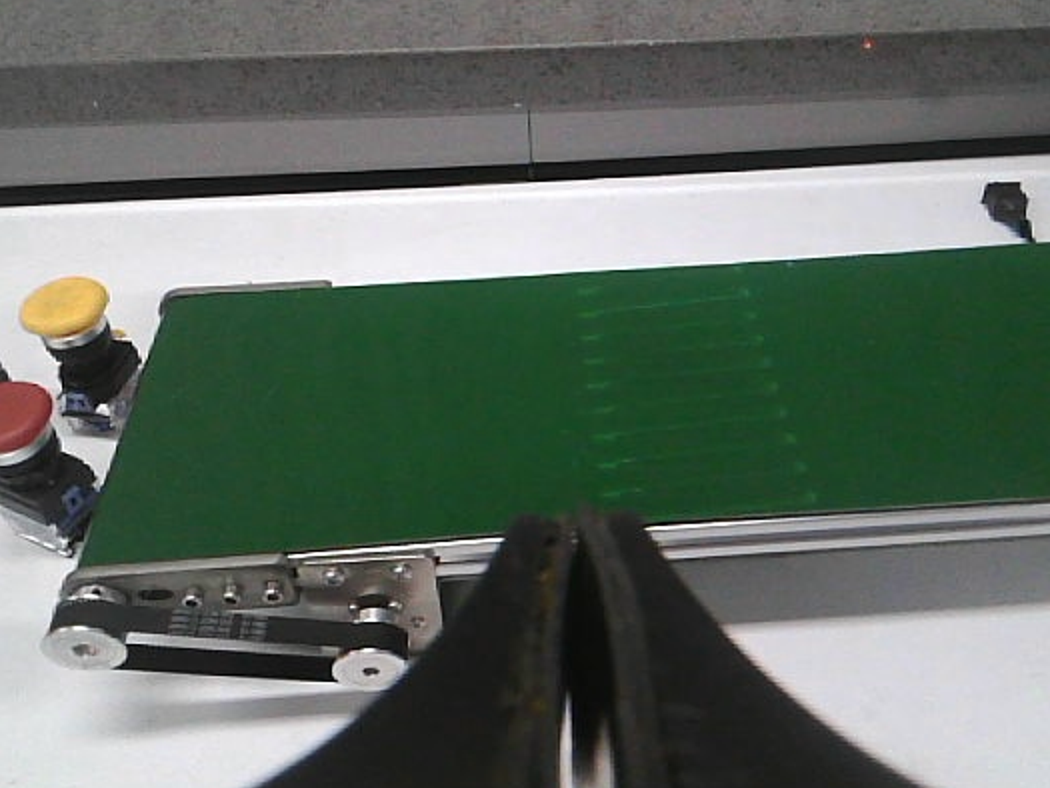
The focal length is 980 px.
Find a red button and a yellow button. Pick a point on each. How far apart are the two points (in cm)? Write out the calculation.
Red button: pixel (5, 417), depth ≈ 40.0 cm
Yellow button: pixel (67, 307), depth ≈ 45.1 cm
Gap in the image plane ≈ 4.7 cm
Depth gap = 45.1 − 40.0 = 5.1 cm
Straight-line distance = √(gap in the image plane² + depth gap²) = √(4.7² + 5.1²) = 6.9 cm
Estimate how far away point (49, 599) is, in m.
0.425
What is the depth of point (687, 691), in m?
0.078
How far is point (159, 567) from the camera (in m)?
0.352
